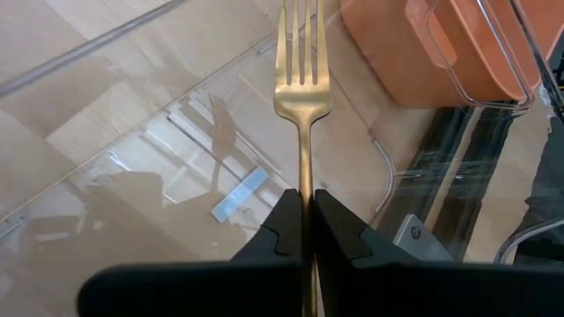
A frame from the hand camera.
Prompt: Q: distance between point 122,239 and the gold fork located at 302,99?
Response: 0.108m

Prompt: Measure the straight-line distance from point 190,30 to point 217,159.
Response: 0.077m

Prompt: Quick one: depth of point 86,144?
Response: 0.135m

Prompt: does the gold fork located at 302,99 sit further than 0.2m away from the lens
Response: no

